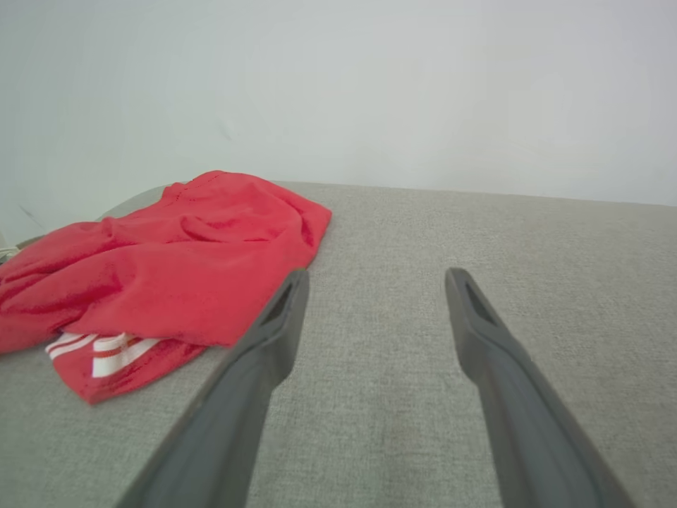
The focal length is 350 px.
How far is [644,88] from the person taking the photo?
17.84 inches

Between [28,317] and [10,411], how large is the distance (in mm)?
50

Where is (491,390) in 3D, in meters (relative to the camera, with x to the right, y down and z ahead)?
(0.031, 0.028, 0.068)

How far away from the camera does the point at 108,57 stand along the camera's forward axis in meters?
0.536

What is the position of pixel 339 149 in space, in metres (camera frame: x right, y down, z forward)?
(0.001, -0.171, 0.561)

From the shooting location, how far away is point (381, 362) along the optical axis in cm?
19.2

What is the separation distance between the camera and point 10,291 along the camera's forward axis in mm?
208

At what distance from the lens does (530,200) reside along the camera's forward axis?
374 millimetres

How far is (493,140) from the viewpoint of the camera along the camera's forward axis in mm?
522

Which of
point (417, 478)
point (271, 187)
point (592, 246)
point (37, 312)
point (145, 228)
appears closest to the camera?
point (417, 478)

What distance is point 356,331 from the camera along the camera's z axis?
0.687ft

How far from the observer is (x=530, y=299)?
8.88 inches

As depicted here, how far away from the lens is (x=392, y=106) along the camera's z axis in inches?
20.38

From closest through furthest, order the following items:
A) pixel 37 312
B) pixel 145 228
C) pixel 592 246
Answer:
pixel 37 312, pixel 145 228, pixel 592 246

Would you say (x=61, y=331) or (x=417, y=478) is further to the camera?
(x=61, y=331)

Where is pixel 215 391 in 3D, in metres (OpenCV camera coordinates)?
(-0.024, 0.026, 0.069)

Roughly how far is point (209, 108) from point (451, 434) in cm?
56.9

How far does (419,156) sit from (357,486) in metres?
0.495

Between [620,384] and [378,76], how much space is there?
47.8 cm

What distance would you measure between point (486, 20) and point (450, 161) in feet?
0.666

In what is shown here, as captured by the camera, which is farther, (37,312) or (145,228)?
(145,228)

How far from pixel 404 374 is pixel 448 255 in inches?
4.71

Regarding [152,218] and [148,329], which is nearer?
[148,329]
